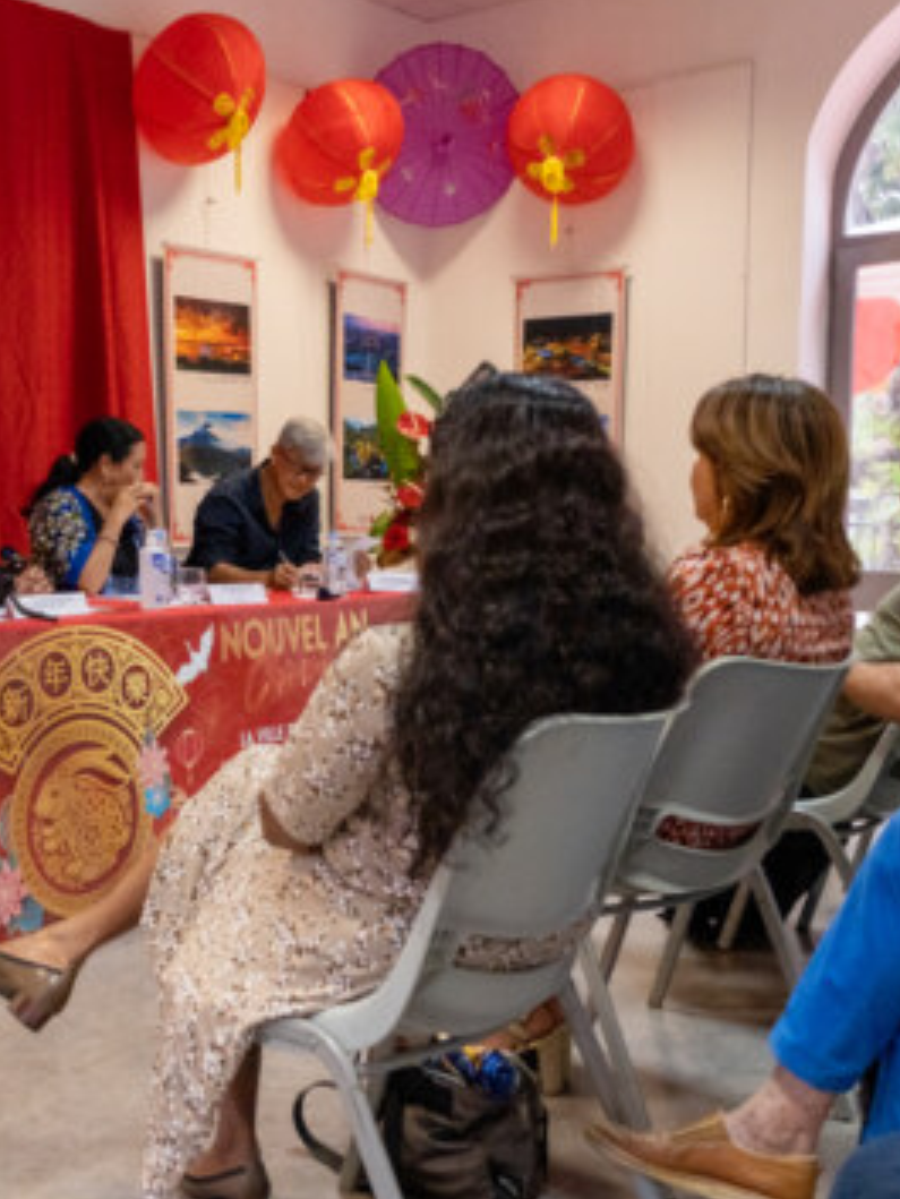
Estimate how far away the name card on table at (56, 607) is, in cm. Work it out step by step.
Edges: (15, 610), (88, 603)
Actual span ~ 17.2 cm
Span in pixels = sqrt((88 - 15)**2 + (610 - 603)**2) = 73 px
Focal length ~ 1470 px
Distance from the camera = focal length * actual span / span in pixels = 1470 * 17.2 / 73 = 346.4 cm
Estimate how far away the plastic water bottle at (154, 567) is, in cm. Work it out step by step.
Edges: (157, 527), (155, 607)
Actual span ~ 20.0 cm
Span in pixels = sqrt((157 - 155)**2 + (607 - 527)**2) = 80 px
Distance from the camera = focal length * actual span / span in pixels = 1470 * 20.0 / 80 = 367.5 cm
